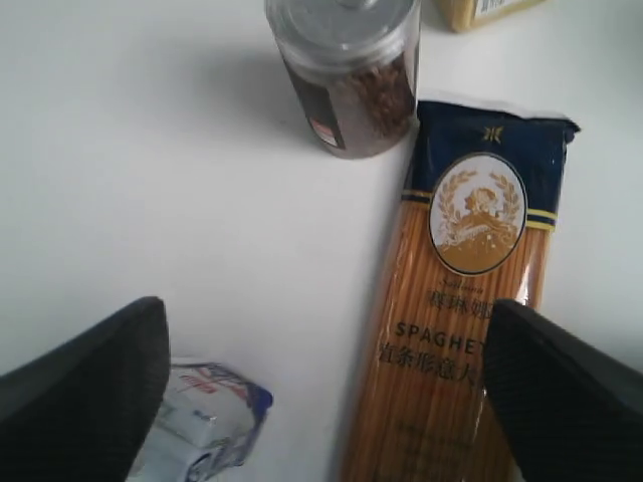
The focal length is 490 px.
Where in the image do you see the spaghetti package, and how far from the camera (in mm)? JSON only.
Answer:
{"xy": [458, 301], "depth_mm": 265}

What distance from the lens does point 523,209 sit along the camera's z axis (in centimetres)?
27.3

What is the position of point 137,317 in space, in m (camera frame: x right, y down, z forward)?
(-0.038, 0.020, 0.103)

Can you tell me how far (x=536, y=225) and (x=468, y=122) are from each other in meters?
0.072

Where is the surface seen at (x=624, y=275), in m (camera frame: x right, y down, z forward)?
(0.170, 0.030, 0.279)

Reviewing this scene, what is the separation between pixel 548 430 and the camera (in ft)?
0.302

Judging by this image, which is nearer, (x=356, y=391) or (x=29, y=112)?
(x=356, y=391)

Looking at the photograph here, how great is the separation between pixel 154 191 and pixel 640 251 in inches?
11.95

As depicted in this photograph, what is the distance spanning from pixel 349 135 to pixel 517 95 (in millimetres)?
121

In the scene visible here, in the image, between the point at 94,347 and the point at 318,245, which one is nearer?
the point at 94,347

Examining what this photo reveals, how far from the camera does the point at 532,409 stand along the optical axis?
97 mm

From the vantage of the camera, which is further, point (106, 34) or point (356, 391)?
point (106, 34)

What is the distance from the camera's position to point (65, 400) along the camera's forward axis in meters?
0.076

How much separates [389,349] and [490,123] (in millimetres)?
144

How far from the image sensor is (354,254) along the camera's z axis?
30.6 centimetres

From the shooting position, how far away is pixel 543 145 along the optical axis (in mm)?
283

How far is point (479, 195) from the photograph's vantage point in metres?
0.279

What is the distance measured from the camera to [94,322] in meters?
0.323
